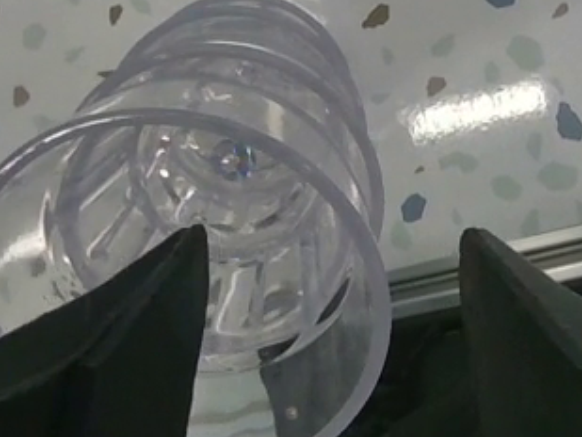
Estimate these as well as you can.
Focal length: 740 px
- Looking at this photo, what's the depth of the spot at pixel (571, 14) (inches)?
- The depth is 13.6 in.
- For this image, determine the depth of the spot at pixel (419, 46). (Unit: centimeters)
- Approximately 35.5 cm.
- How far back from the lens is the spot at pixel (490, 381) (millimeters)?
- 120 mm from the camera.
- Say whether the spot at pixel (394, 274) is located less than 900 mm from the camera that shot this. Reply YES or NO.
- YES.
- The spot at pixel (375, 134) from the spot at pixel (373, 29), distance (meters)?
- About 0.053 m.
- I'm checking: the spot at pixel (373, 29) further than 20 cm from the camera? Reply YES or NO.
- YES.
